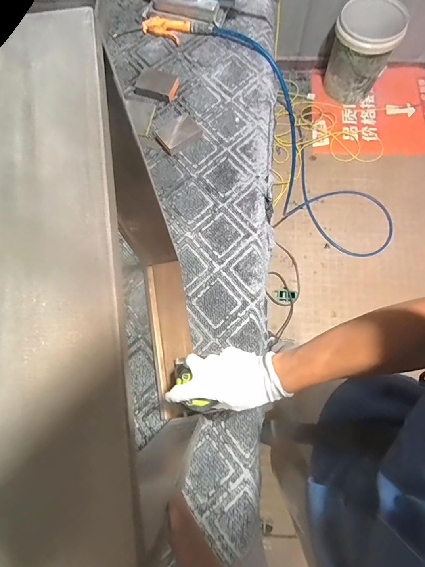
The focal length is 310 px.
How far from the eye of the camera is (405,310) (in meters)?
0.34

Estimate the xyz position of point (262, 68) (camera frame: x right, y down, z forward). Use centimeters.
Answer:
(13.9, -60.1, 85.3)

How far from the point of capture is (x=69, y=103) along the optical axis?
19.0 centimetres

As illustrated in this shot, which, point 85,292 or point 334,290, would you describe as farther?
point 334,290

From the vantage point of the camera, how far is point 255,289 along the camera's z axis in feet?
2.23

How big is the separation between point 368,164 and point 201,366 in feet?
5.29

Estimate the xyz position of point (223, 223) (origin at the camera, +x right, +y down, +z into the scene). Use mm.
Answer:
(25, -143, 724)

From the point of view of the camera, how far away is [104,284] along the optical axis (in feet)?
0.52

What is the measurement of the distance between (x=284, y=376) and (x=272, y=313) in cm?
103.3

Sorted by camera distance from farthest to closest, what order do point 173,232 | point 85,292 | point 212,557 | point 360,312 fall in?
point 360,312, point 173,232, point 212,557, point 85,292

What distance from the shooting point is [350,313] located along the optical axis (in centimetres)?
144.4

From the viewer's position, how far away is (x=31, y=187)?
0.17 meters

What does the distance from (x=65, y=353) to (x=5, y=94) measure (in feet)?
0.56

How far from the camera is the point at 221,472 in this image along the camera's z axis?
576 mm

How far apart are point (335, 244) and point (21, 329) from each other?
1.57m

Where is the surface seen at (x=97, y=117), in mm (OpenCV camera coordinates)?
(-70, -101, 186)

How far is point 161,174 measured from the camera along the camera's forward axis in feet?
2.51

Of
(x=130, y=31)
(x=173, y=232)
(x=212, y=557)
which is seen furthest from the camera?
(x=130, y=31)

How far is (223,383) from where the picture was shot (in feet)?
1.54

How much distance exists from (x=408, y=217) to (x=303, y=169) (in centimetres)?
59.1

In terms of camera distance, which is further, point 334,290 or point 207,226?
point 334,290

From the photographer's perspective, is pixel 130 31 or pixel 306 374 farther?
pixel 130 31

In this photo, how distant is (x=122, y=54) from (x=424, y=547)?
115.6 cm
